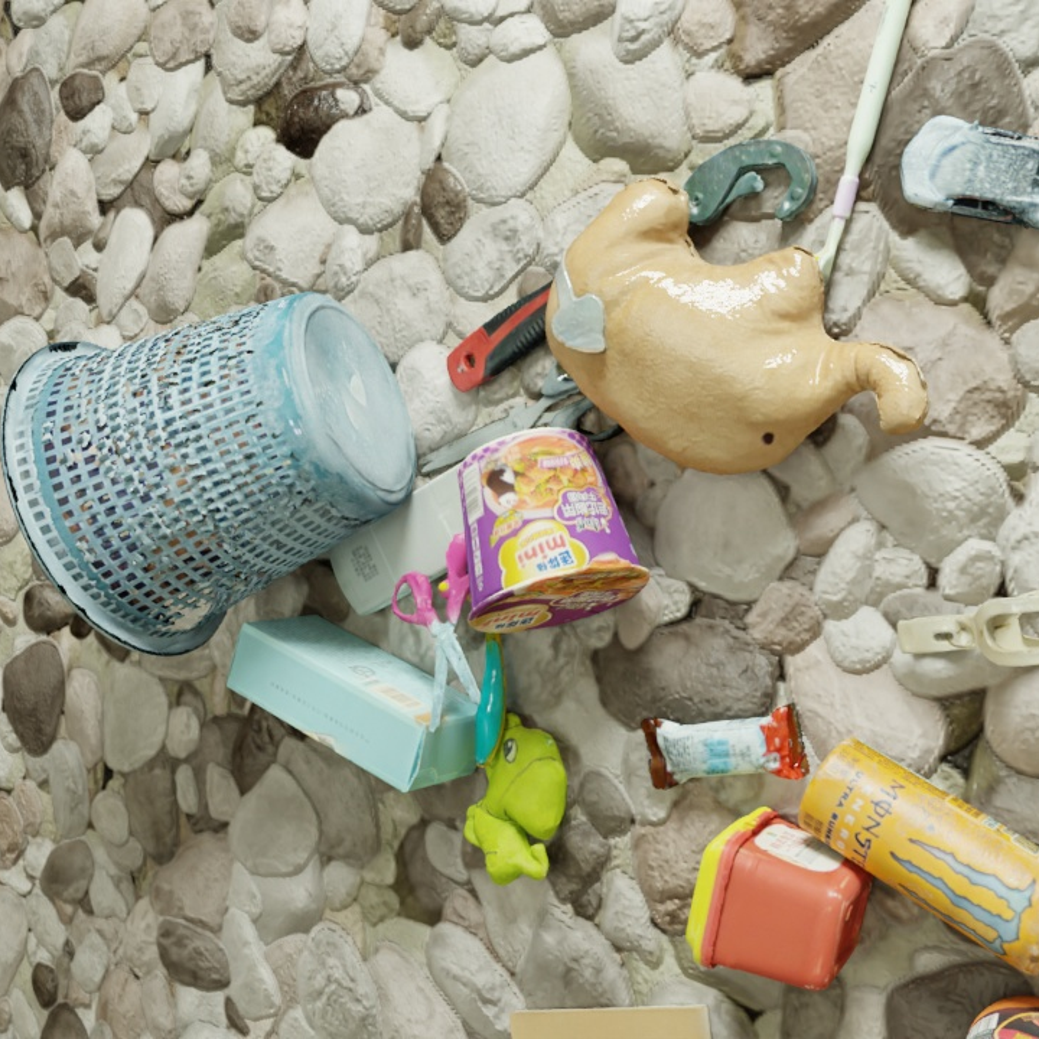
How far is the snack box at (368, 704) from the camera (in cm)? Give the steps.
Edge pixels: (238, 633), (474, 769)
Actual span ≈ 18.2 cm
Apparent span = √((474 − 238)² + (769 − 633)²) = 272 px
Focal length ≈ 1320 px
Distance from the camera = focal length × actual span / apparent span = 1320 × 18.2 / 272 = 88.3 cm
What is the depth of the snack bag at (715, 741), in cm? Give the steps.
Edge pixels: (649, 758), (802, 742)
Actual span ≈ 9.0 cm
Apparent span = √((802 − 649)² + (758 − 742)²) = 154 px
Distance from the camera = focal length × actual span / apparent span = 1320 × 9.0 / 154 = 77.1 cm
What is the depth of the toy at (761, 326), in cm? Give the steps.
Edge pixels: (642, 179), (897, 433)
Actual span ≈ 20.0 cm
Apparent span = √((897 − 642)² + (433 − 179)²) = 360 px
Distance from the camera = focal length × actual span / apparent span = 1320 × 20.0 / 360 = 73.3 cm
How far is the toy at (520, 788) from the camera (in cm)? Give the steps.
Edge pixels: (540, 729), (495, 883)
Actual span ≈ 10.2 cm
Apparent span = √((540 − 495)² + (883 − 729)²) = 160 px
Distance from the camera = focal length × actual span / apparent span = 1320 × 10.2 / 160 = 84.1 cm
